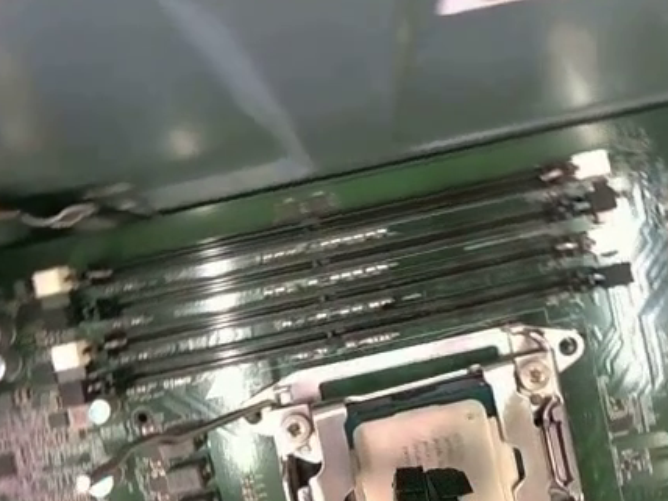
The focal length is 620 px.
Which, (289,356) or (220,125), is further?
(289,356)

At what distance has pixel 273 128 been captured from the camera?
0.402ft

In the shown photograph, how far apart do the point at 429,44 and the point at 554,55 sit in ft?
0.101

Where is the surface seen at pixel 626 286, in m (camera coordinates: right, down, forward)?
(0.086, 0.011, 0.175)

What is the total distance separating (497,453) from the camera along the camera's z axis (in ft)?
0.563

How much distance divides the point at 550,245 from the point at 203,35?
0.420ft

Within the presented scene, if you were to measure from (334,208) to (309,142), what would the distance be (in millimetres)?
43

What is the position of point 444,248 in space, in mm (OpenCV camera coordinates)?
(32, 0, 178)

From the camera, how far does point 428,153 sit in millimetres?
179

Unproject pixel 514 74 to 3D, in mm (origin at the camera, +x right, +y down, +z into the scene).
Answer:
(34, -34, 116)

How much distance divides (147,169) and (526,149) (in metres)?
0.104

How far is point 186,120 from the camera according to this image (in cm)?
10.8

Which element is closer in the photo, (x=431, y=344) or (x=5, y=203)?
(x=5, y=203)

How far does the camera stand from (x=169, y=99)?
96 millimetres

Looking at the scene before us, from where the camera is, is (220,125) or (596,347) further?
(596,347)

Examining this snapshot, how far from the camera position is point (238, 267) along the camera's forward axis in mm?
183

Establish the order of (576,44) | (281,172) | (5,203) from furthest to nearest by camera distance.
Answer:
(281,172) → (5,203) → (576,44)

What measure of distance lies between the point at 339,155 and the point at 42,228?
0.086 meters

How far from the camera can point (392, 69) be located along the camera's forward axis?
0.325 feet

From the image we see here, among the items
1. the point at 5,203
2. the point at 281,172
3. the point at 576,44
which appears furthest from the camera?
the point at 281,172

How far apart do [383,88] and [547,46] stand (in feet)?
0.093

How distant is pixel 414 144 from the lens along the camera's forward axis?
0.549 ft

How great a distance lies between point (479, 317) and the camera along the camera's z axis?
0.177 metres
